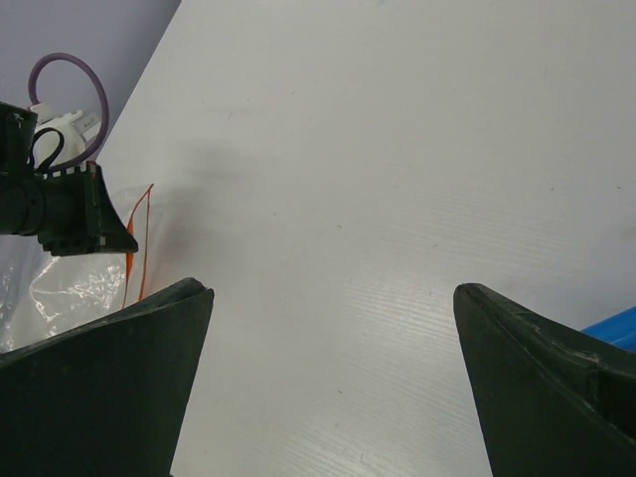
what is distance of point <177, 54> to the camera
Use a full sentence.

In this image, the depth of point <177, 54> is roughly 76.0 cm.

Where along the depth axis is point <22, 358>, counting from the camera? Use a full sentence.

From where the picture was taken, point <22, 358> is about 7.8 cm away.

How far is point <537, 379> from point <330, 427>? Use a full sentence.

As the crow flies, point <537, 379> to point <330, 427> is 34.0 cm.

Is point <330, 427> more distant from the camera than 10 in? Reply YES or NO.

YES

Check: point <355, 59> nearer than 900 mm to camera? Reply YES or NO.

YES

